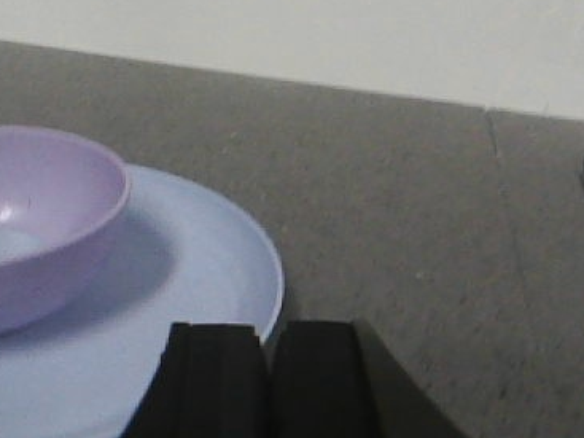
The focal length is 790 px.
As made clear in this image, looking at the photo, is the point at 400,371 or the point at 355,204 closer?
the point at 400,371

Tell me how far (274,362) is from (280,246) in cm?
32.8

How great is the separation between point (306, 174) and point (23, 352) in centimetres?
24.7

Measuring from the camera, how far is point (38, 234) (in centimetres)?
38.4

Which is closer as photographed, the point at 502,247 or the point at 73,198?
the point at 73,198

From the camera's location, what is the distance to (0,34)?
0.714 meters

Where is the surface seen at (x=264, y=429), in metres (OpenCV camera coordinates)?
(-0.003, 0.024, 0.090)

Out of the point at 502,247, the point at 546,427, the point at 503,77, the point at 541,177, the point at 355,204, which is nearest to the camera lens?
the point at 546,427

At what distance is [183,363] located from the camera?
101 mm

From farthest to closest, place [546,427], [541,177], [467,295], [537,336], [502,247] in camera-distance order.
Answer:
[541,177], [502,247], [467,295], [537,336], [546,427]

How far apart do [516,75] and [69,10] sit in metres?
0.393

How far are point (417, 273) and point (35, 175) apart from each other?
0.665ft

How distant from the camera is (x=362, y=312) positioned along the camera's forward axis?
383mm

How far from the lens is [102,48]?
0.705 meters

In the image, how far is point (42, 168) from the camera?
1.273 ft

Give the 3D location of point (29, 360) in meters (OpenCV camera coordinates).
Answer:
(-0.104, 0.056, 0.316)

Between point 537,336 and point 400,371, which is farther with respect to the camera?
point 537,336

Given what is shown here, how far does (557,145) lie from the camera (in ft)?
1.987

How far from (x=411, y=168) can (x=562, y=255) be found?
0.126m

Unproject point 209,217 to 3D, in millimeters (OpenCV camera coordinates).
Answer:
(-43, 0, 409)

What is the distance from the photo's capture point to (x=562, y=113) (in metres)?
0.667

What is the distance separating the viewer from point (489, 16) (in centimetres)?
63.9

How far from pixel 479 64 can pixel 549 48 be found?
56 mm
